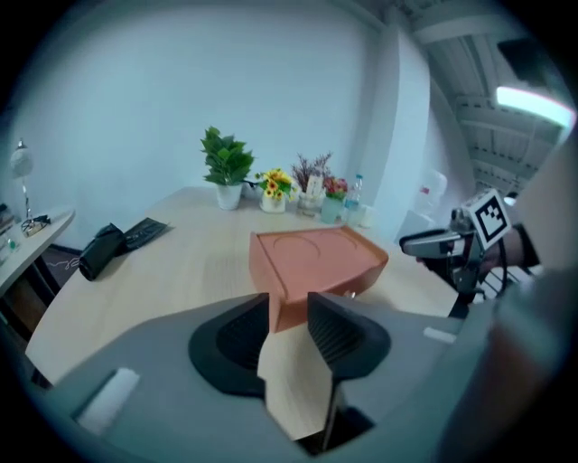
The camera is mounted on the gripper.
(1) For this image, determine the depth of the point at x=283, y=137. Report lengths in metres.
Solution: 0.809
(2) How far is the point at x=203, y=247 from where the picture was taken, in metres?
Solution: 0.290
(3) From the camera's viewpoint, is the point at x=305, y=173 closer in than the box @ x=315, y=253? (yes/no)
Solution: no
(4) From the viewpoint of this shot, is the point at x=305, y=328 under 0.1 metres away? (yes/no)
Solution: no
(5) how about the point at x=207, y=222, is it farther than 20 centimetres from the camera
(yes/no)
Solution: yes
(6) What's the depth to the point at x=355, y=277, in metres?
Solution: 0.192
